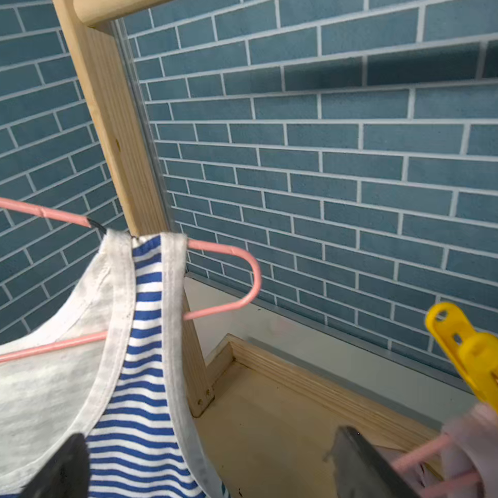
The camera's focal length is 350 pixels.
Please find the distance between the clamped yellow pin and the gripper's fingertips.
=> Approximately 0.091 m.
